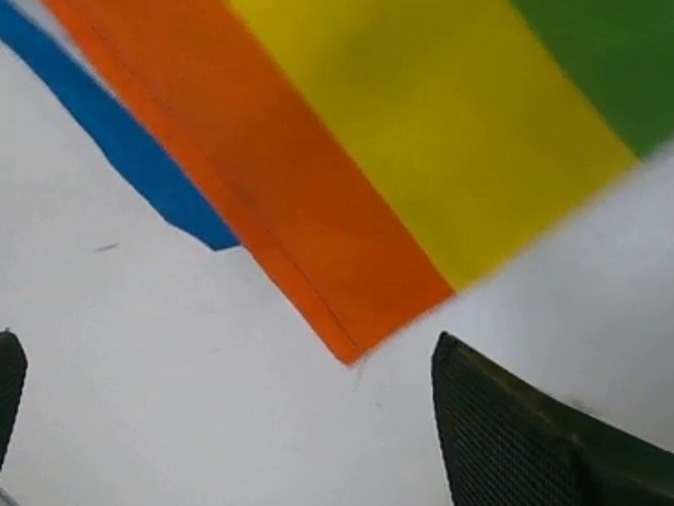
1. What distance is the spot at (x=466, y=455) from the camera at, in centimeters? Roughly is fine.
Maybe 13 cm.
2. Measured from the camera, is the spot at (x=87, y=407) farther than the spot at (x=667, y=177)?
yes
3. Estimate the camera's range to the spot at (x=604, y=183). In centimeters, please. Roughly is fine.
Depth: 23 cm.
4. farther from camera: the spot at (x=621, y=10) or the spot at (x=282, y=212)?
It would be the spot at (x=282, y=212).
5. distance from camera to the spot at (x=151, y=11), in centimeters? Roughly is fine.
Close to 23 cm.
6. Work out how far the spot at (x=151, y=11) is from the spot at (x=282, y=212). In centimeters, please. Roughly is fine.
About 8 cm apart.
